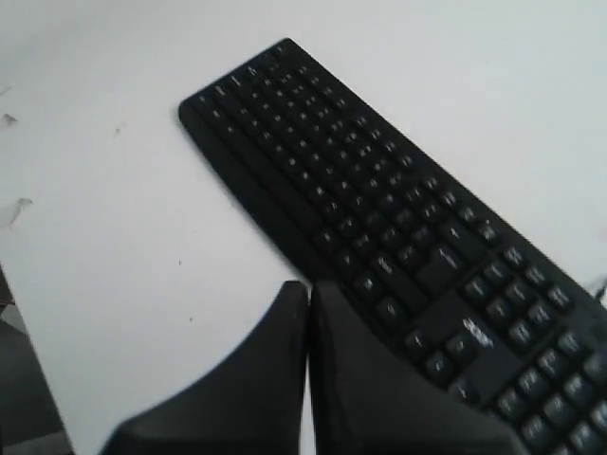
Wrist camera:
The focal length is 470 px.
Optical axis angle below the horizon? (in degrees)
Approximately 61 degrees

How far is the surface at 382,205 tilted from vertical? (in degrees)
Approximately 84 degrees

